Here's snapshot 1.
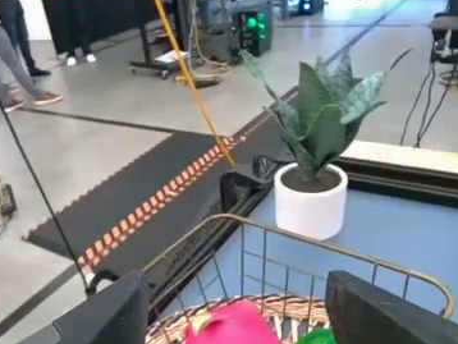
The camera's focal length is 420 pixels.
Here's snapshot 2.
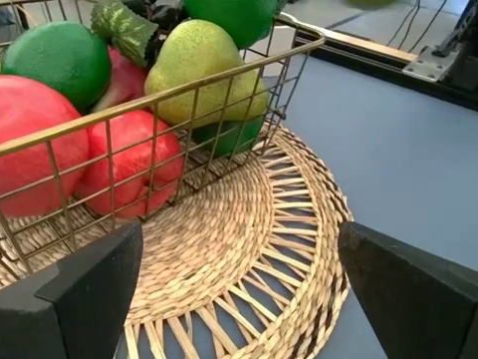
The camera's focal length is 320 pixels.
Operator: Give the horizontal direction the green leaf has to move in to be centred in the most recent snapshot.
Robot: right
